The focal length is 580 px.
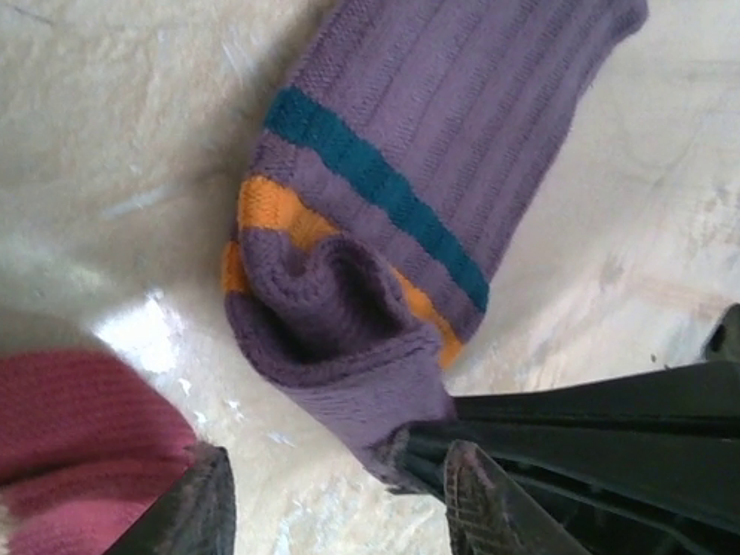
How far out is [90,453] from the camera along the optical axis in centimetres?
9.5

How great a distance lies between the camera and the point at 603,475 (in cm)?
12.0

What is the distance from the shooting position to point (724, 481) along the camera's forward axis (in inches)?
4.45

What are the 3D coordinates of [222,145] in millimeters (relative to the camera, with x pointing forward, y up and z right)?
(111, 26, -29)

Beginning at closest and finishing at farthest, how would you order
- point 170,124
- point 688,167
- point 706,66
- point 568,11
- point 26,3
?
1. point 26,3
2. point 170,124
3. point 568,11
4. point 706,66
5. point 688,167

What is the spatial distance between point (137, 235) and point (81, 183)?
0.046 feet

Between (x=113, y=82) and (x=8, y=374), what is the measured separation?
49mm

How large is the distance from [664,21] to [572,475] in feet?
0.631

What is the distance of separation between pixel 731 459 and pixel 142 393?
113 mm

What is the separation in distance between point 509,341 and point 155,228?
14.7 centimetres

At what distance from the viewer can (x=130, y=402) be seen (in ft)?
0.333

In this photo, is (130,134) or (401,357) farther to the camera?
(401,357)

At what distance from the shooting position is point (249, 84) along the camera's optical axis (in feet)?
0.364

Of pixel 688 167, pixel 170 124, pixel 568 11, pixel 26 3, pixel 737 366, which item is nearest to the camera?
pixel 26 3

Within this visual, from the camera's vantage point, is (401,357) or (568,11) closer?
(401,357)

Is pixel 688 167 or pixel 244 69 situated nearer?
pixel 244 69

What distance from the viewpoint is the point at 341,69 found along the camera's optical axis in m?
0.118

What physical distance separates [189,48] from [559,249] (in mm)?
162

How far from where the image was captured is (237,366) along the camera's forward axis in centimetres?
12.9

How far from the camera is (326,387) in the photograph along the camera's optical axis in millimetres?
114

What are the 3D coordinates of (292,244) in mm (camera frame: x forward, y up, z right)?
(117, 7, -16)

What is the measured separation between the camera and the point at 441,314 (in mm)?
160

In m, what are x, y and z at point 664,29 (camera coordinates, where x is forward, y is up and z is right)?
(0.234, 0.098, 0.116)
